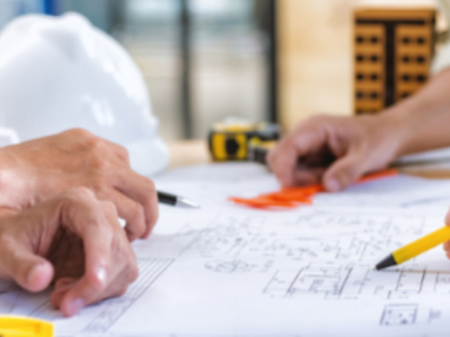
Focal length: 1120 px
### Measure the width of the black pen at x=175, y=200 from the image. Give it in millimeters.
10

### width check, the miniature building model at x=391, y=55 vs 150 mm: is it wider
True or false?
False.

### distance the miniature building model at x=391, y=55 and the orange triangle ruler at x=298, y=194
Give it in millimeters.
402

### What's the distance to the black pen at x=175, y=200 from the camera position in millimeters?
1049

